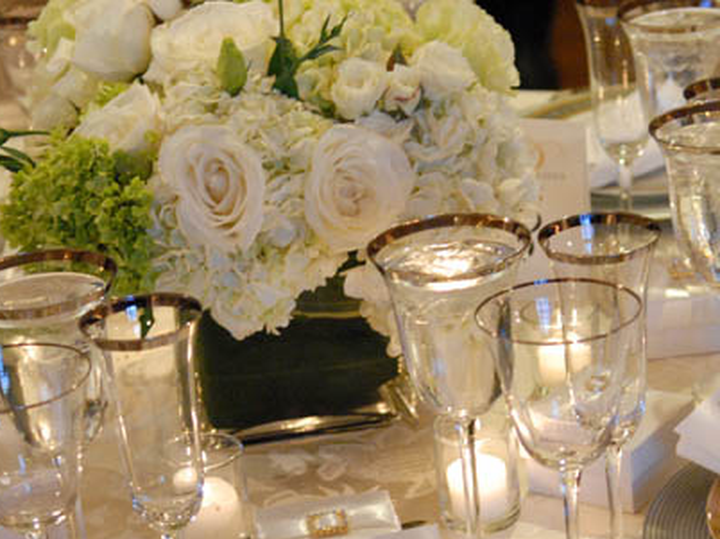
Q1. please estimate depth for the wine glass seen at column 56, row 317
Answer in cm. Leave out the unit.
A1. 94.6

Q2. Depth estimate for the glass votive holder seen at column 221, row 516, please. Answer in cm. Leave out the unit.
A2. 100.9

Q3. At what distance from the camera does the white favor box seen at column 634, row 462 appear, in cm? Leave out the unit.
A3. 99.8

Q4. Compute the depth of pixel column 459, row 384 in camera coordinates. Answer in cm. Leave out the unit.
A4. 92.3

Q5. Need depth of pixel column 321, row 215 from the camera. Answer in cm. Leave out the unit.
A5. 98.8

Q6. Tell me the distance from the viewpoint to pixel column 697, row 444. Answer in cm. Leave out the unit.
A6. 96.2

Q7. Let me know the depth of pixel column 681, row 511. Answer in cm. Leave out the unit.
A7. 96.8

